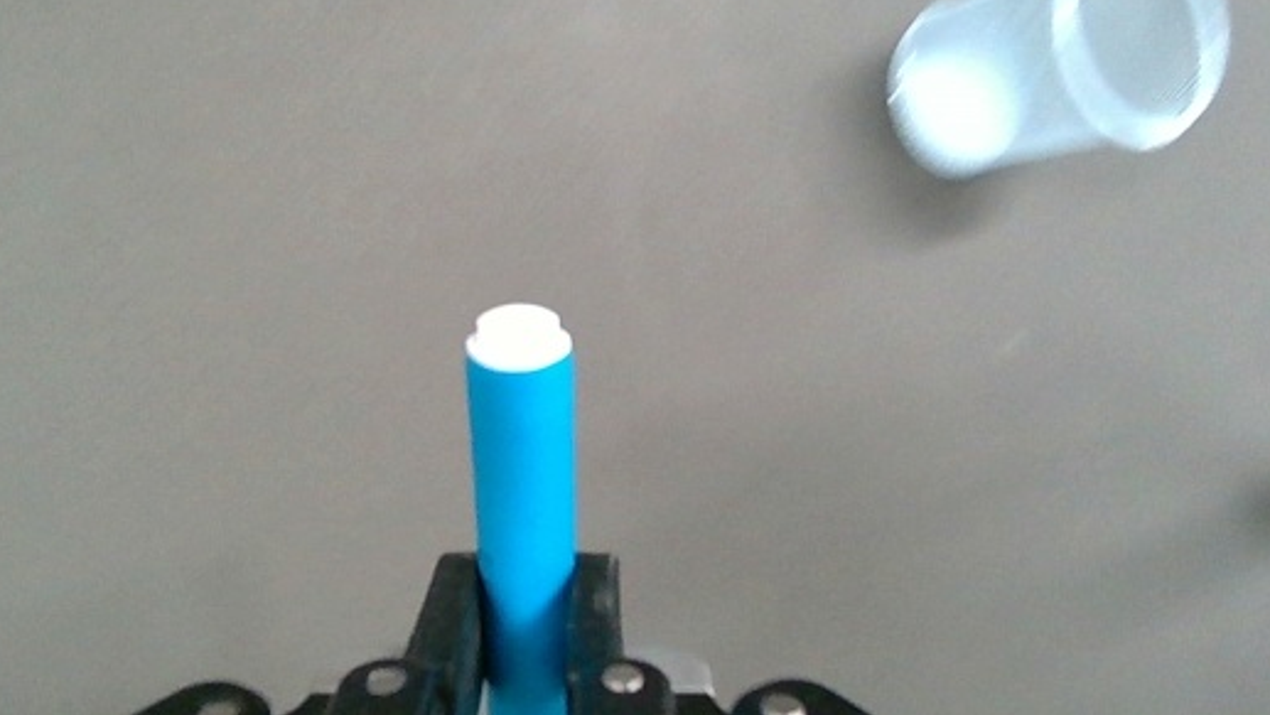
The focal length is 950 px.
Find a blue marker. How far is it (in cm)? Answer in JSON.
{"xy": [519, 460], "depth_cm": 13.3}
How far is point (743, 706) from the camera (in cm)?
11.1
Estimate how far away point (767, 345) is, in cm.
41.6
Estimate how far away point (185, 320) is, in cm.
33.3
